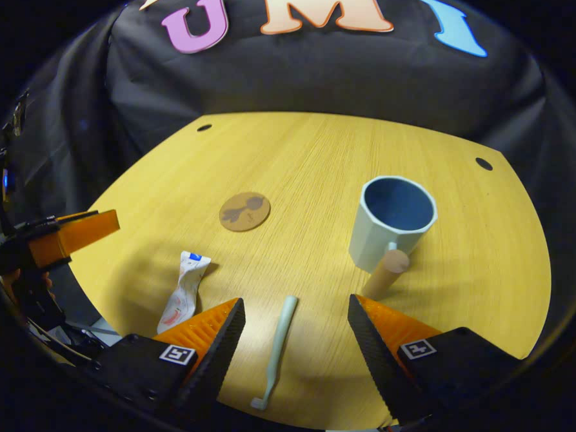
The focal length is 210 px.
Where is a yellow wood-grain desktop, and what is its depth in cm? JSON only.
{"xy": [320, 150], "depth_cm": 41.5}
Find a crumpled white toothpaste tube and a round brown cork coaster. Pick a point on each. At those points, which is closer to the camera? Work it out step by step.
Crumpled white toothpaste tube: at (184, 290), depth: about 19.8 cm
Round brown cork coaster: at (245, 211), depth: about 31.2 cm
Depths: 19.8 < 31.2
Answer: crumpled white toothpaste tube
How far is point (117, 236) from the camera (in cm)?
30.1
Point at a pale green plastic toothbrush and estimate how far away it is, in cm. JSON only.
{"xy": [275, 349], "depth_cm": 16.7}
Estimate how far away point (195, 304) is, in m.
0.20
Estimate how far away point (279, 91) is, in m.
0.55
